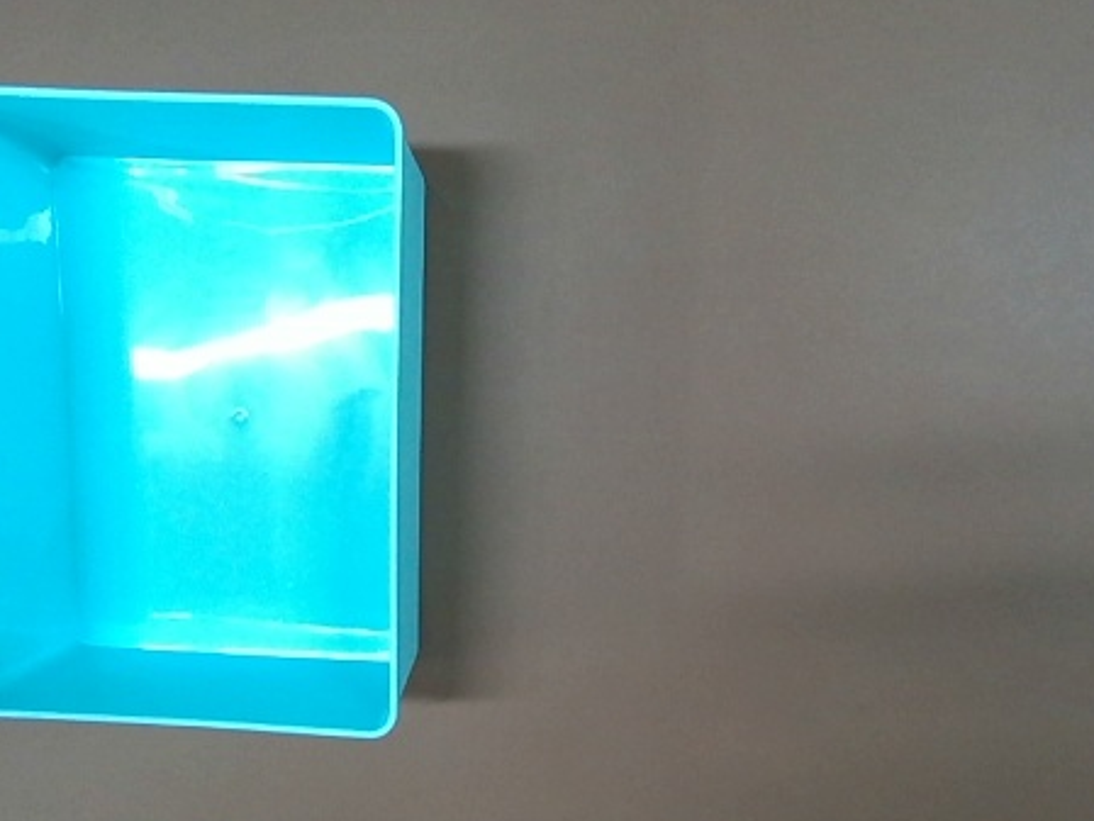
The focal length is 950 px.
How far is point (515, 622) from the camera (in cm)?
59.5
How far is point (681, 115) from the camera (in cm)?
53.9
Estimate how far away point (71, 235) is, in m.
0.560
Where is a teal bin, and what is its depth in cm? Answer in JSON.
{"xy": [174, 281], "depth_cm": 56.4}
